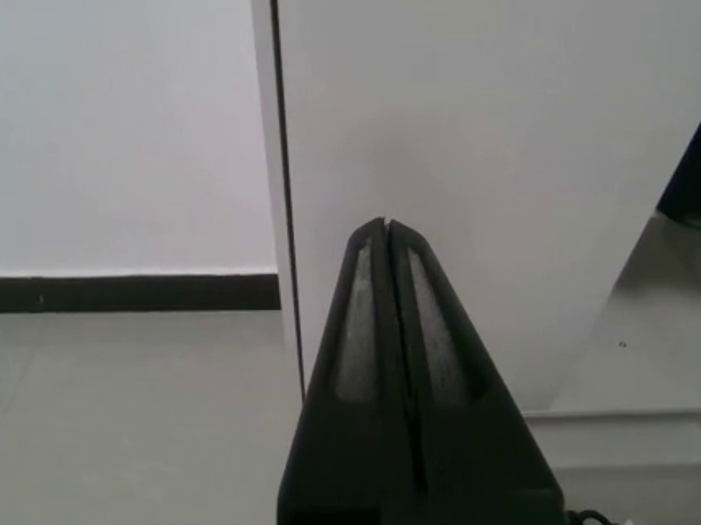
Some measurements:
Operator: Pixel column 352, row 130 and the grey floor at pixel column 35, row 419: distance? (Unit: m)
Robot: 0.688 m
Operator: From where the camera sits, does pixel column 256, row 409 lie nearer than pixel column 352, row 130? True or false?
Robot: False
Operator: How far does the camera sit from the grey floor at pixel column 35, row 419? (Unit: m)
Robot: 0.754 m
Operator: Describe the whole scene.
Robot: A dark two-fingered gripper with its tips together points toward a large, plain white panel. To the left are a white wall, a dark baseboard and a pale grey floor. On the right, part of a dark object shows at the edge above a pale surface.
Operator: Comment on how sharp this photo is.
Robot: The image is somewhat soft and grainy, with little fine detail.
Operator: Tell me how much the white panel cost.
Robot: I can't tell what the panel cost from a photo.
